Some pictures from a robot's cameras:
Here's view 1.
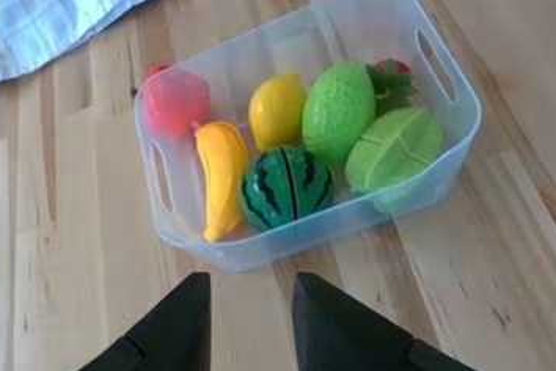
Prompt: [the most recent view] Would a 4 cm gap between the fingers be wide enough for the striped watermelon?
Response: Nope.

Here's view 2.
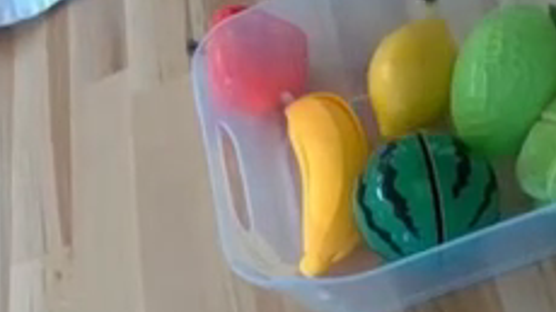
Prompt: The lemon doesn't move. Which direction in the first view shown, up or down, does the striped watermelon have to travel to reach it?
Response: Up.

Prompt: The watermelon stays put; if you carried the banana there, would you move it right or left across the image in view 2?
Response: Right.

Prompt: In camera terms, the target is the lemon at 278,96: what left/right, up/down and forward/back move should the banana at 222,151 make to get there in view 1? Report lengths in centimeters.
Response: Right: 4.0 cm, then up: 3.9 cm, then forward: 0.1 cm.

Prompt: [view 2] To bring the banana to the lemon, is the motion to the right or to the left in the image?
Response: Right.

